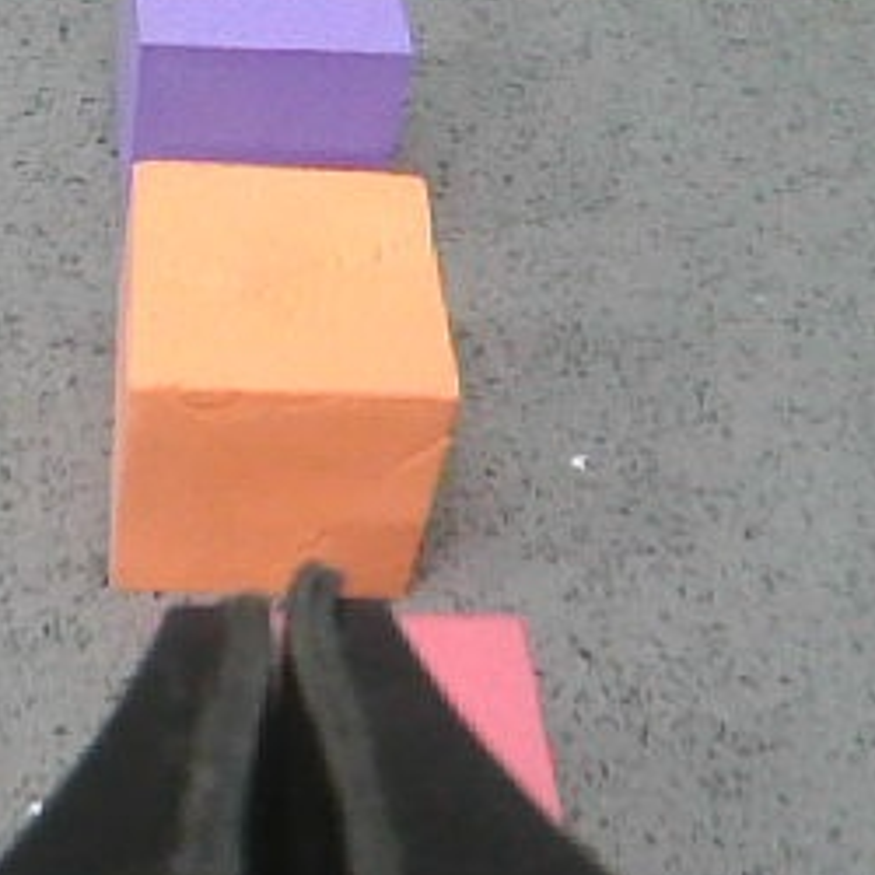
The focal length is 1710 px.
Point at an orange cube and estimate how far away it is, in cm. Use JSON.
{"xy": [288, 358], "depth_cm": 30.5}
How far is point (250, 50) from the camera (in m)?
0.372
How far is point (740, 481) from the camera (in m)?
0.380
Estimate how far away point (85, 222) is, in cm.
41.5
